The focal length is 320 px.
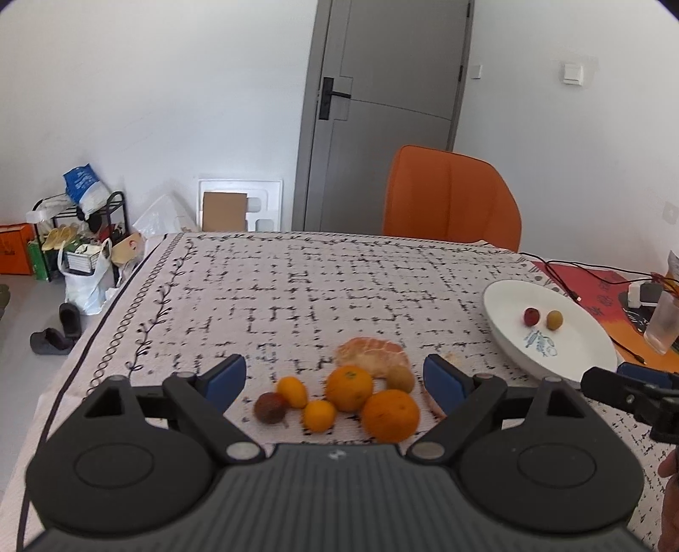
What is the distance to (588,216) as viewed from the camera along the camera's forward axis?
0.79 meters

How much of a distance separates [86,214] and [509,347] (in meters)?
1.80

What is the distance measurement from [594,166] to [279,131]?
55.70 inches

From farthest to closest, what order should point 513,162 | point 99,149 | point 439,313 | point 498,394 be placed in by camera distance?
point 99,149 > point 513,162 > point 439,313 > point 498,394

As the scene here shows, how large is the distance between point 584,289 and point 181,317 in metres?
0.70

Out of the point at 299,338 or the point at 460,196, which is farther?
the point at 460,196

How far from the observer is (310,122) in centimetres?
146.2

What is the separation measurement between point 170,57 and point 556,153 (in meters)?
1.81

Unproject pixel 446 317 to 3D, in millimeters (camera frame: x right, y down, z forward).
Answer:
(129, 38, 359)

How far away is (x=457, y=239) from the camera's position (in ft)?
2.83

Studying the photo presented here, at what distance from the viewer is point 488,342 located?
0.33 m

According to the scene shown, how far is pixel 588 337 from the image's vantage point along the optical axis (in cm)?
32.0

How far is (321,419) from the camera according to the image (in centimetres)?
20.9

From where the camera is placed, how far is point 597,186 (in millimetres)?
740

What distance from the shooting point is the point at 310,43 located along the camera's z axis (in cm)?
124.1

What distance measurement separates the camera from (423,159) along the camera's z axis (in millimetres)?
774

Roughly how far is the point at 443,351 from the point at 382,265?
17.8cm

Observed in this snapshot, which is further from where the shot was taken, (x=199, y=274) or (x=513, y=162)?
(x=513, y=162)

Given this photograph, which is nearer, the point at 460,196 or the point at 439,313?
the point at 439,313

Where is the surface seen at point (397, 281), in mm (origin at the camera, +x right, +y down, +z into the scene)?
(80, -5, 419)

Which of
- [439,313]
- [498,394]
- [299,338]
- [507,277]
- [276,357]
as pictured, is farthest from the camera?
[507,277]

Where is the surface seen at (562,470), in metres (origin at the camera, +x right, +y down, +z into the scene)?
(0.046, 0.038, 0.044)
